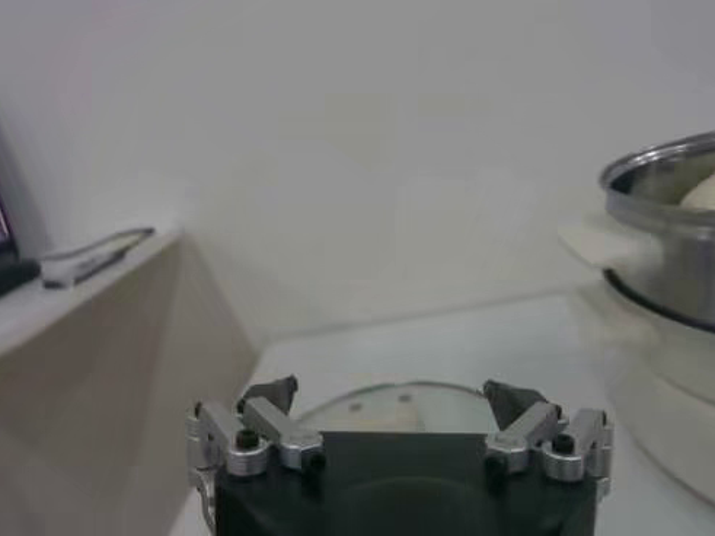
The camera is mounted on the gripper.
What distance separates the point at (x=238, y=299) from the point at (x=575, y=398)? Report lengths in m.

~0.480 metres.

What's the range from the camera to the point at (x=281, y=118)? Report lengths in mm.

~628 millimetres.

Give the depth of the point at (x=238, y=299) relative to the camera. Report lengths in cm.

~72.5 centimetres.

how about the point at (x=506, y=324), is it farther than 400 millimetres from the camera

Yes.

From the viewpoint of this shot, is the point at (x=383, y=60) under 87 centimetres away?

Yes.

